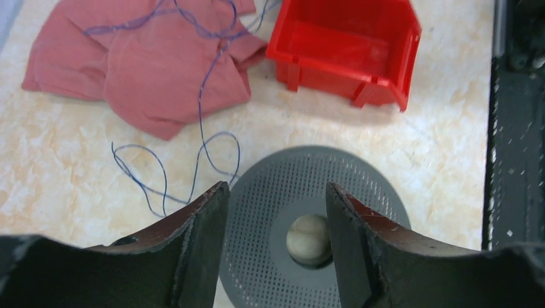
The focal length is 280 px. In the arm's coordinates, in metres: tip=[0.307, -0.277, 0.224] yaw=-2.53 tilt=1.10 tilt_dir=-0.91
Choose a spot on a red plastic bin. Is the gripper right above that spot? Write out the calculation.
Red plastic bin: at (343, 46)
Going straight down, the gripper lands at: (290, 204)
Gap right in the picture ~ 0.074 m
Gap up in the picture ~ 0.225 m
Picture right, in the arm's axes = (cos(yaw), sin(yaw)) = (cos(-2.53), sin(-2.53)) = (-0.819, -0.574)
Picture up, in the arm's axes = (-sin(yaw), cos(yaw)) = (0.574, -0.819)
Move = gap right * picture right + gap up * picture up = 0.074 * (-0.819, -0.574) + 0.225 * (0.574, -0.819) = (0.069, -0.227) m
New position = tip + move = (0.307, -0.277) + (0.069, -0.227) = (0.376, -0.504) m
Distance to move = sqrt(0.069**2 + (-0.227)**2) = 0.237 m
Lined up (within 0.02 m)? 0.237 >= 0.02, so no
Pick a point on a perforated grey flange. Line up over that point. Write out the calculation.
Perforated grey flange: at (279, 190)
Going straight down, the gripper lands at: (290, 204)
Gap right in the picture ~ -0.011 m
Gap up in the picture ~ 0.014 m
Picture right, in the arm's axes = (cos(yaw), sin(yaw)) = (cos(-2.53), sin(-2.53)) = (-0.819, -0.574)
Picture up, in the arm's axes = (-sin(yaw), cos(yaw)) = (0.574, -0.819)
Move = gap right * picture right + gap up * picture up = -0.011 * (-0.819, -0.574) + 0.014 * (0.574, -0.819) = (0.017, -0.005) m
New position = tip + move = (0.307, -0.277) + (0.017, -0.005) = (0.324, -0.282) m
Distance to move = sqrt(0.017**2 + (-0.005)**2) = 0.018 m
Lined up to begin with (within 0.02 m)? 0.018 < 0.02, so yes
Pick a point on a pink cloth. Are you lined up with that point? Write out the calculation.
Pink cloth: at (139, 67)
Going straight down, the gripper lands at: (290, 204)
Gap right in the picture ~ -0.181 m
Gap up in the picture ~ 0.161 m
Picture right, in the arm's axes = (cos(yaw), sin(yaw)) = (cos(-2.53), sin(-2.53)) = (-0.819, -0.574)
Picture up, in the arm's axes = (-sin(yaw), cos(yaw)) = (0.574, -0.819)
Move = gap right * picture right + gap up * picture up = -0.181 * (-0.819, -0.574) + 0.161 * (0.574, -0.819) = (0.241, -0.028) m
New position = tip + move = (0.307, -0.277) + (0.241, -0.028) = (0.548, -0.305) m
Distance to move = sqrt(0.241**2 + (-0.028)**2) = 0.243 m
Lined up (within 0.02 m)? 0.243 >= 0.02, so no
